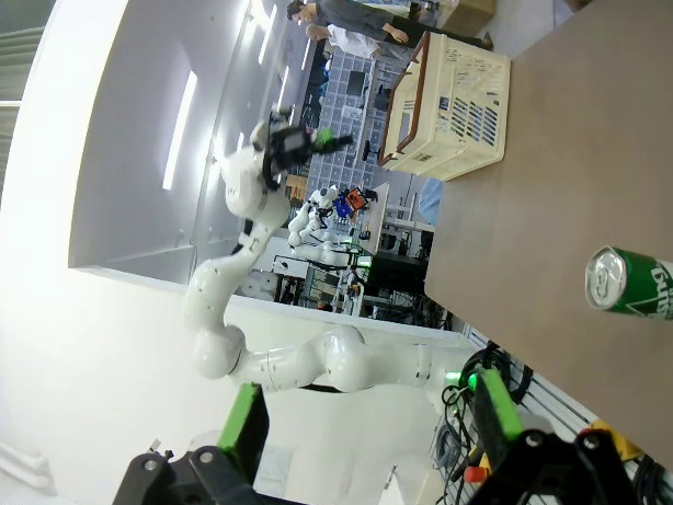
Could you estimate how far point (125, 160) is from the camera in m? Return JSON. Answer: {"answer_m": 2.28}
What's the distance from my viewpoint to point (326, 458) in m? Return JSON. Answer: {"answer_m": 1.99}
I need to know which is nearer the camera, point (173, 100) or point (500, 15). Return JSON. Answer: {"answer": "point (173, 100)"}
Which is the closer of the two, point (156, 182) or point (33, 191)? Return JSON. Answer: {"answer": "point (33, 191)"}
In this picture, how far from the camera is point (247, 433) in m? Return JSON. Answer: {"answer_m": 0.11}
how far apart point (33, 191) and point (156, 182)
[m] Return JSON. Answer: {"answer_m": 1.13}
